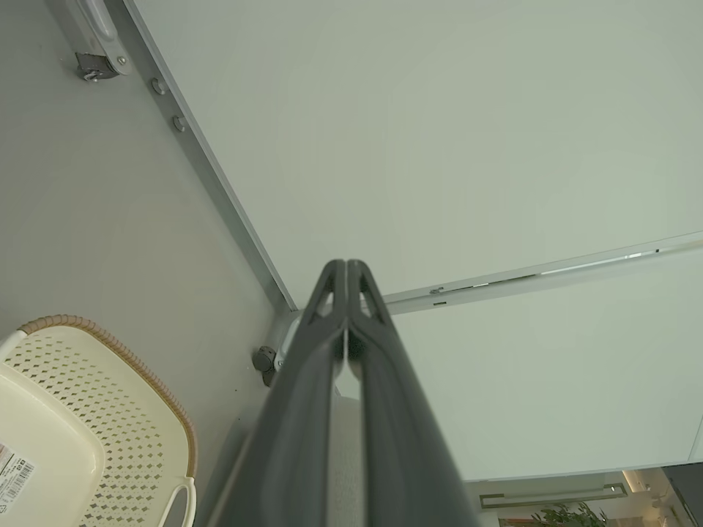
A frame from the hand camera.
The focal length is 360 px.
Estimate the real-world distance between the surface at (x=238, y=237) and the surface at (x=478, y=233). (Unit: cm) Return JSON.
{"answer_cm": 61.5}

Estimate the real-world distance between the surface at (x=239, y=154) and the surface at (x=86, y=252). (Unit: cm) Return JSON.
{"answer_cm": 37.9}

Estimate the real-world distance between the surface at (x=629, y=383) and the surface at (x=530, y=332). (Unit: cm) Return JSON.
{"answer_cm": 39.7}

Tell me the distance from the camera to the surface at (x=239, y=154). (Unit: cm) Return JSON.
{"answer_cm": 79.0}

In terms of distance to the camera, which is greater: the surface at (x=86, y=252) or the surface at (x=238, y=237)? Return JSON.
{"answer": "surface at (x=238, y=237)"}

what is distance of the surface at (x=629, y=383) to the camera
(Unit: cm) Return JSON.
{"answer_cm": 111.5}

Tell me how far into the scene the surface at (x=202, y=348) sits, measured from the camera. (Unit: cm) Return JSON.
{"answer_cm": 75.1}

